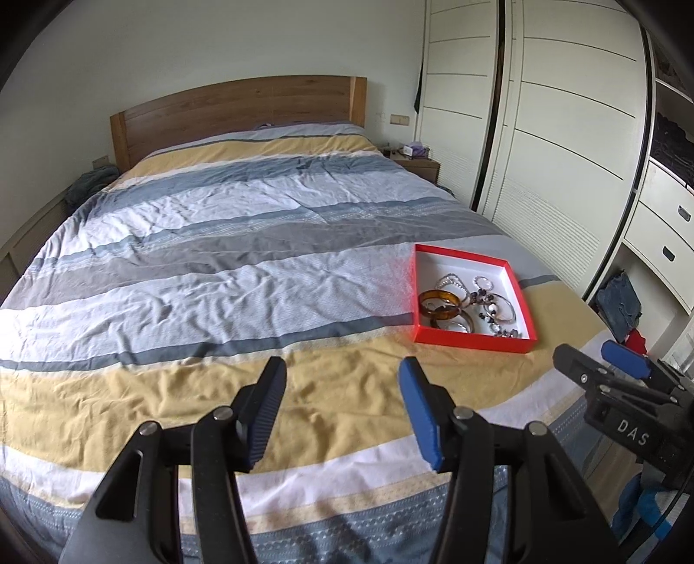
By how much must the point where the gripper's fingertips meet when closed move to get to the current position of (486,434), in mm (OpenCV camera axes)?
(44, 9, -66)

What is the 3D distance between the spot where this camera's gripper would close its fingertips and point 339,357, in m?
0.222

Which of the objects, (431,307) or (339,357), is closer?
(339,357)

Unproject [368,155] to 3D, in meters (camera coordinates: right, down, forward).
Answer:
(0.136, -0.722, 1.282)

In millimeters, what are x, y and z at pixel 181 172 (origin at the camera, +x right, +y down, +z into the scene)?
(-811, -597, 1054)

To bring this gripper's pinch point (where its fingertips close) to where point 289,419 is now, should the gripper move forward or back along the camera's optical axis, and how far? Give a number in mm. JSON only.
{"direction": "forward", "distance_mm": 140}

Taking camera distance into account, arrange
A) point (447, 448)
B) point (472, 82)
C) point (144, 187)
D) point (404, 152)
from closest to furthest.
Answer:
1. point (447, 448)
2. point (144, 187)
3. point (472, 82)
4. point (404, 152)

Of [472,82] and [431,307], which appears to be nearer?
[431,307]

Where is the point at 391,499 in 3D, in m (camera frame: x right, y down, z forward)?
(0.048, 0.203, 0.200)

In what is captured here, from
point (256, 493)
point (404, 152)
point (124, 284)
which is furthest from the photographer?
point (404, 152)

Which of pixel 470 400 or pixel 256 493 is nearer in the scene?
pixel 256 493

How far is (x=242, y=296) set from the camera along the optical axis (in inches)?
16.74

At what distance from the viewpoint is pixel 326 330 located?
0.380 metres

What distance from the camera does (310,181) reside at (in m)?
0.890

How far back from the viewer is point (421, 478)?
0.217m

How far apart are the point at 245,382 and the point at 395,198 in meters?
0.720

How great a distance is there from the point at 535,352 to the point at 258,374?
431mm

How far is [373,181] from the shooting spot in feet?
3.120

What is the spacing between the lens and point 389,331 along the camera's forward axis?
384 mm

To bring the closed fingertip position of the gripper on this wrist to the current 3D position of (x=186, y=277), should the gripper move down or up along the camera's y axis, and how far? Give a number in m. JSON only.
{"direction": "up", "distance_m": 0.062}

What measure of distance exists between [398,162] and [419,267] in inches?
57.82

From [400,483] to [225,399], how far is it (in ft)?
0.721

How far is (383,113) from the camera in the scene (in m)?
1.735

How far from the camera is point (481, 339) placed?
347mm

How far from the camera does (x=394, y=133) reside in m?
1.870

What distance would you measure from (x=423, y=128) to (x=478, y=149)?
65.6cm

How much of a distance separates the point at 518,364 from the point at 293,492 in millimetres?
356
